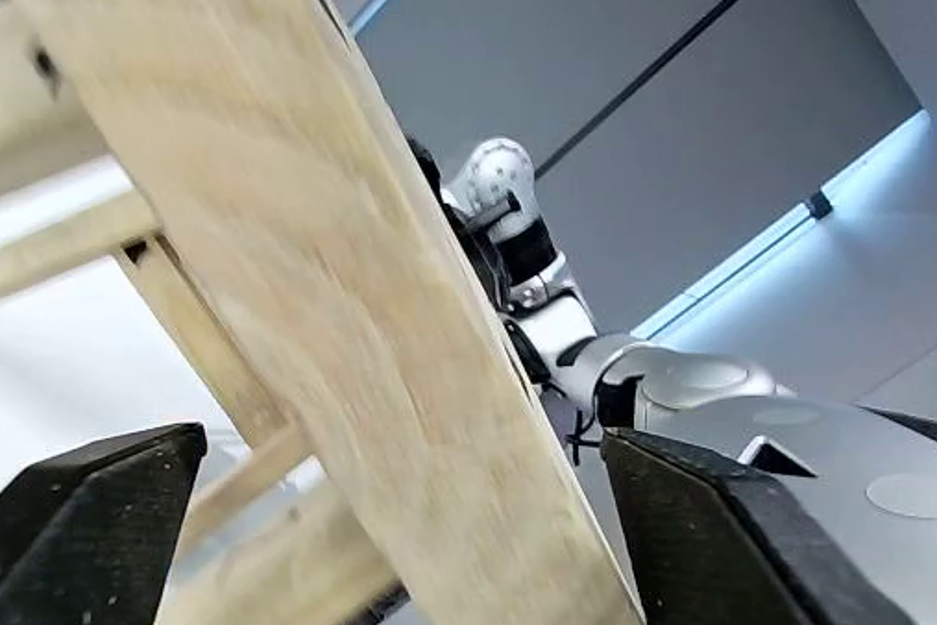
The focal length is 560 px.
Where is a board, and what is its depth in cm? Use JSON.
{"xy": [322, 318], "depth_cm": 7.9}
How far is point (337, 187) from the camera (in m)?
0.073
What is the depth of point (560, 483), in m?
0.085
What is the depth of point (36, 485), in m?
0.066
